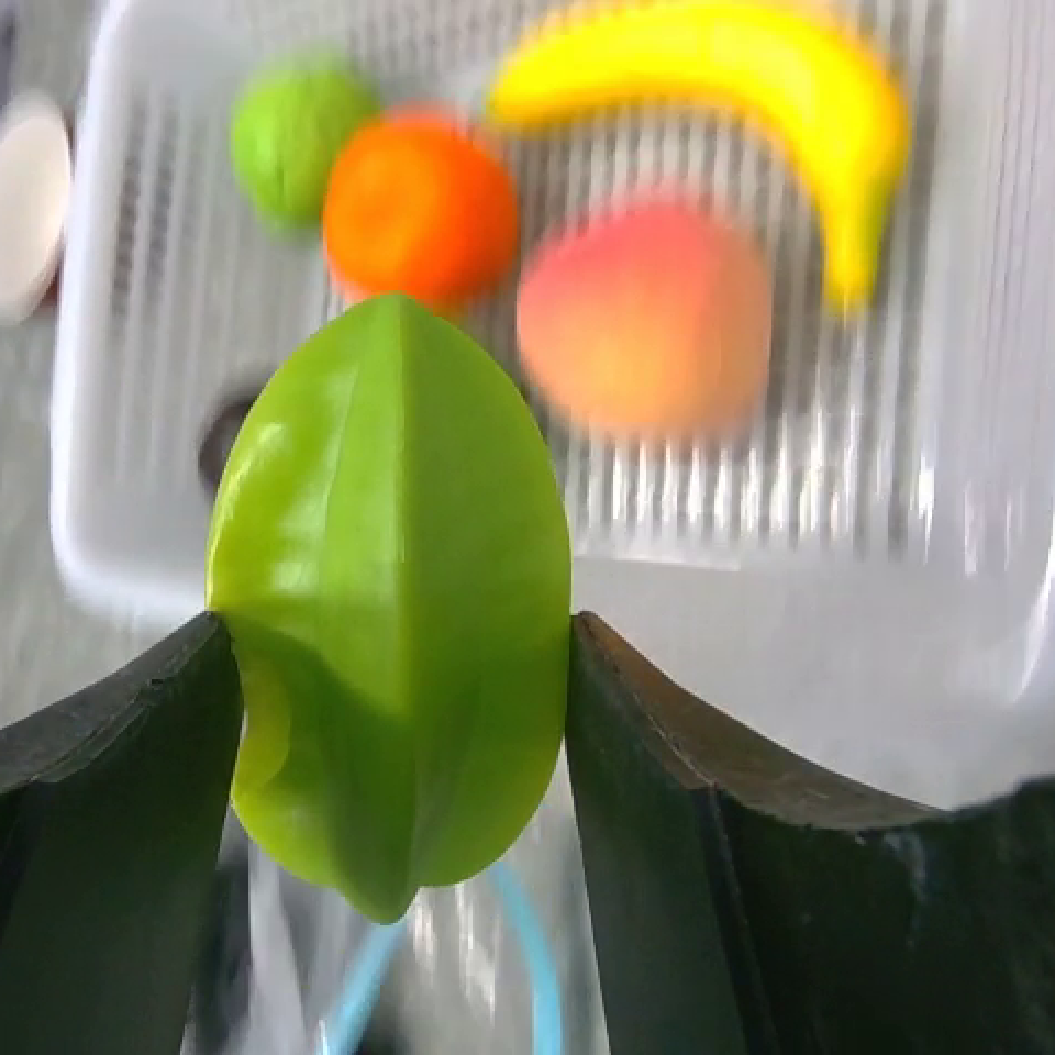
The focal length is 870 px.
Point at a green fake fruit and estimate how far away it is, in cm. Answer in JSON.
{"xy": [387, 561], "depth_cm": 11.6}
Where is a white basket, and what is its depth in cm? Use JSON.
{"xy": [902, 456], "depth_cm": 25.7}
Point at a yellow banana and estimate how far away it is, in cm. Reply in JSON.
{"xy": [774, 64], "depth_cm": 24.8}
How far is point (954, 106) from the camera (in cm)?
25.2
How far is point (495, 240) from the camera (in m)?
0.310
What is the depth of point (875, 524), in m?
0.261
